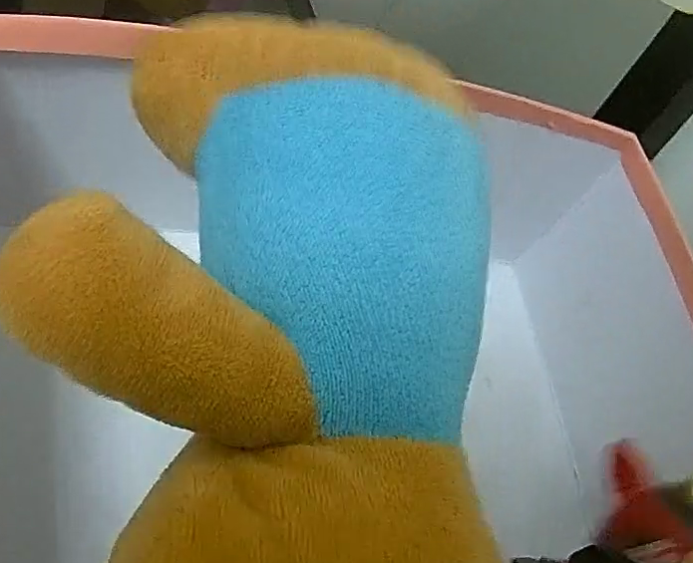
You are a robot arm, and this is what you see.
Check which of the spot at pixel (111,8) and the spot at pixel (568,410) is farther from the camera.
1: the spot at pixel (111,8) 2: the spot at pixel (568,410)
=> 1
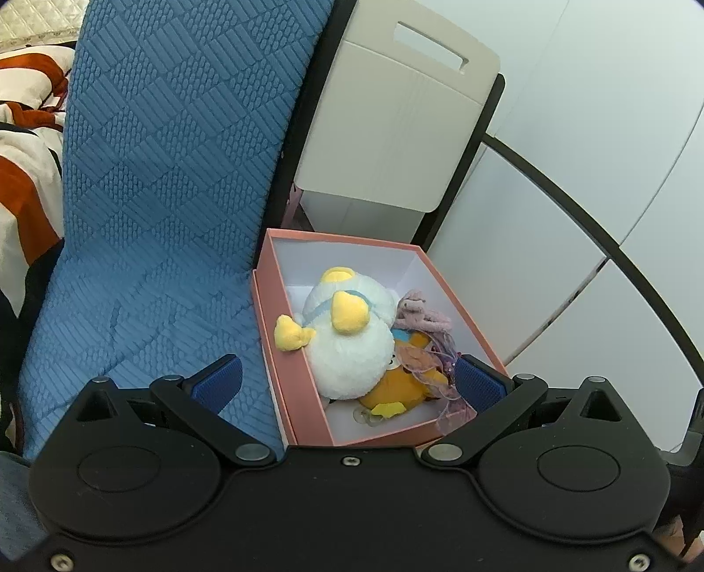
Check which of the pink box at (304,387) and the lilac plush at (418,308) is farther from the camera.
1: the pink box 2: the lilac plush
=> 2
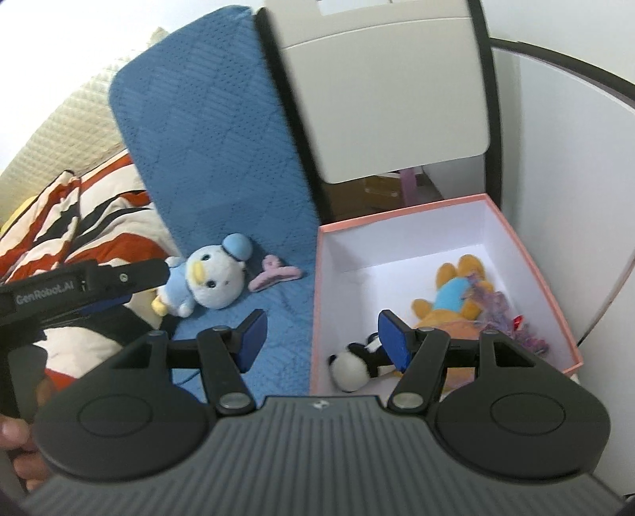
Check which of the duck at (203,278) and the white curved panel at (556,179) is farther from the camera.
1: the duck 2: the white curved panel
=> 1
